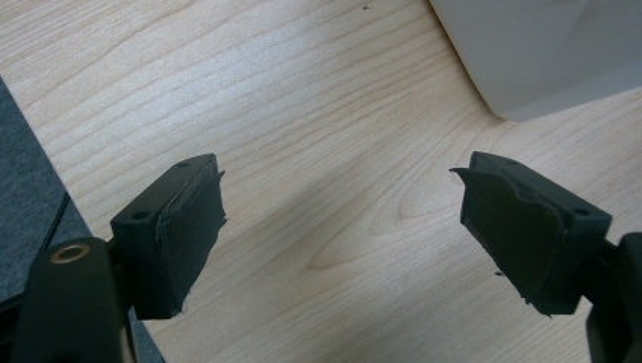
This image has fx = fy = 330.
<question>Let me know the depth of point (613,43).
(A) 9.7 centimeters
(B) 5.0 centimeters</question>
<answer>A</answer>
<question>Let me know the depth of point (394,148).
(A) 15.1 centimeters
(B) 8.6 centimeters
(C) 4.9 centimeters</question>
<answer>A</answer>
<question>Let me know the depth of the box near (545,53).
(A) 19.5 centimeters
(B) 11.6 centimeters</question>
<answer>B</answer>
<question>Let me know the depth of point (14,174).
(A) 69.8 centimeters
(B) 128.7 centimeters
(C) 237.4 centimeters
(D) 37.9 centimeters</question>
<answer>A</answer>
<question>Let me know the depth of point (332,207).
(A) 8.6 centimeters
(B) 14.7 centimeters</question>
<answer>B</answer>
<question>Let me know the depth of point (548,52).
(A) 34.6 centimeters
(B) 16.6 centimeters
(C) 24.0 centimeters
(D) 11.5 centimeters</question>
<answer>D</answer>
